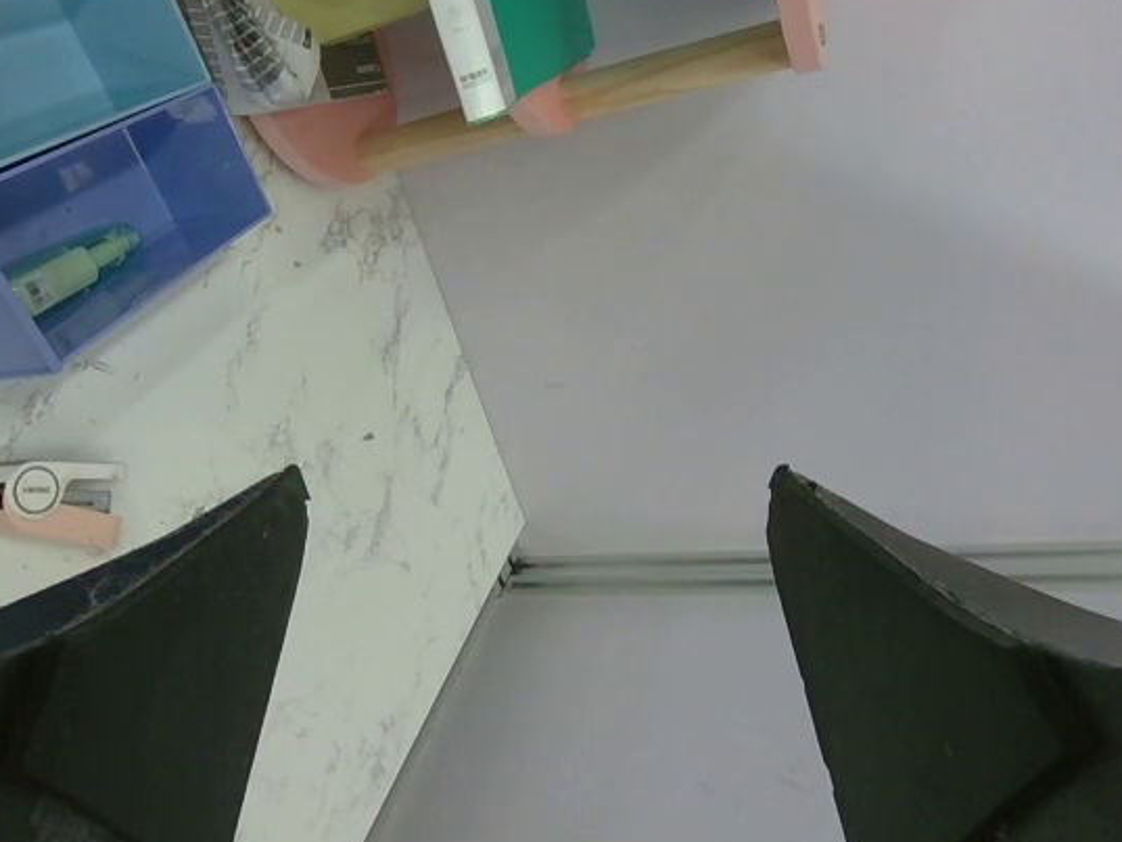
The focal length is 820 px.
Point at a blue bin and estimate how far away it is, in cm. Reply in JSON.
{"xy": [15, 49], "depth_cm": 39.5}
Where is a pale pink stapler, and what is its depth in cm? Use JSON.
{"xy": [57, 502], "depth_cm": 36.6}
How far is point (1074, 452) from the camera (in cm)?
65.1
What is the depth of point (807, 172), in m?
0.614
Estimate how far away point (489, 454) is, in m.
0.811
